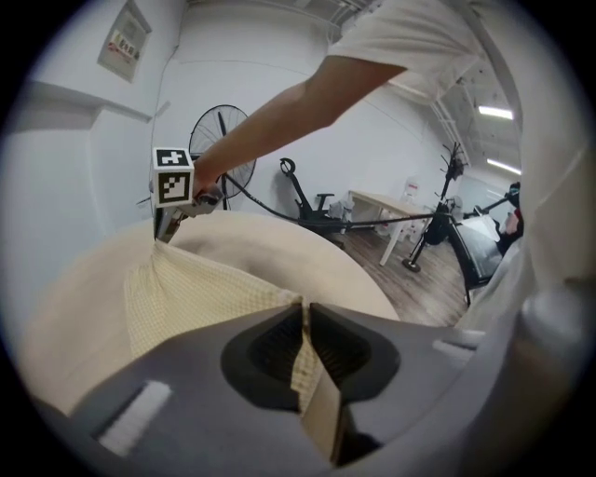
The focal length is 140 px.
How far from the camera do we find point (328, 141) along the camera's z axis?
153.4 centimetres

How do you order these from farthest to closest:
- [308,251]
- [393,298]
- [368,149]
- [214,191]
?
[368,149], [393,298], [308,251], [214,191]

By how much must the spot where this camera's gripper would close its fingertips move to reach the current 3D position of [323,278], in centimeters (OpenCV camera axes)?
(4.2, 4.0, 19.2)

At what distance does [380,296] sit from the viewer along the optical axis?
0.264 m

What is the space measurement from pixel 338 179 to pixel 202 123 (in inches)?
65.43

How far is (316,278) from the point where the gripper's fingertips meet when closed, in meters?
0.194

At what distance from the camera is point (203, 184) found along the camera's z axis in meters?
0.249

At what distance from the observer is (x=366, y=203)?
226.8cm

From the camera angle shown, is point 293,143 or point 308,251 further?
point 293,143

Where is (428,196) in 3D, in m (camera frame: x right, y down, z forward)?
(3.455, -1.082, 2.952)

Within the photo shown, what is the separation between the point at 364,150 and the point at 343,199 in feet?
2.647

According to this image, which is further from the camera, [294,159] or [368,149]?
[368,149]

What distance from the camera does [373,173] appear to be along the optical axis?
78.72 inches

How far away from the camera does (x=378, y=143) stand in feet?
5.810

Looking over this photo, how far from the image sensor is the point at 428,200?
3015mm

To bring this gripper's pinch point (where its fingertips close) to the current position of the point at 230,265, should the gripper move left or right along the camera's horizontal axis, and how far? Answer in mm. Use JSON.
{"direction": "left", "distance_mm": 168}

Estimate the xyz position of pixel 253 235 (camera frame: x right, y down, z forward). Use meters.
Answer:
(-0.150, -0.002, 0.432)

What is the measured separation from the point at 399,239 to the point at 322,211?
6.070ft

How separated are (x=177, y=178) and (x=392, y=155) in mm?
2825

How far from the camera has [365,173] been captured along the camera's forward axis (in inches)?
76.74

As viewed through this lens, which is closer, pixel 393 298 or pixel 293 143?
pixel 393 298

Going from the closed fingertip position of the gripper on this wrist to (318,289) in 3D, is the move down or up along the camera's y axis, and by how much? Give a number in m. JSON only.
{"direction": "down", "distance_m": 0.054}

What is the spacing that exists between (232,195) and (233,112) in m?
0.710

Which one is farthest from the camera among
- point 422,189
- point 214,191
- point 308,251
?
point 422,189

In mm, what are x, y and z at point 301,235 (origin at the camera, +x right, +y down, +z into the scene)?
(0, -3, 474)

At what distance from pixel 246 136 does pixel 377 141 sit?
2.384 meters

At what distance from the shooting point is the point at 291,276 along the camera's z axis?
0.966ft
